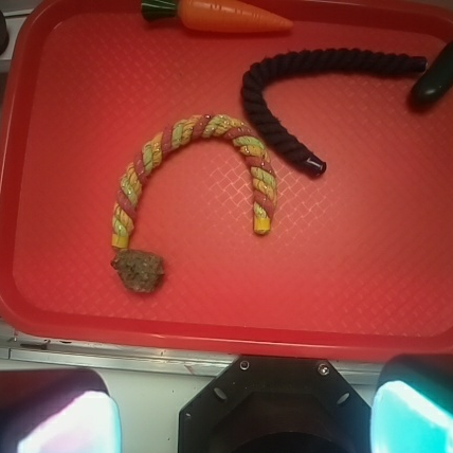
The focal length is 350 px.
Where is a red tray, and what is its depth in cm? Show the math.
Position in the image: (388, 275)
Edges: (241, 36), (241, 352)
Apparent span = 352 − 36 = 316 px
Actual span ≈ 26.4 cm
Depth = focal length × actual span ÷ apparent span = 350 × 26.4 ÷ 316 = 29.2 cm
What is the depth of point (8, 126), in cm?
28.1
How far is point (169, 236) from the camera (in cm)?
27.9
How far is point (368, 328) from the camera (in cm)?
27.3
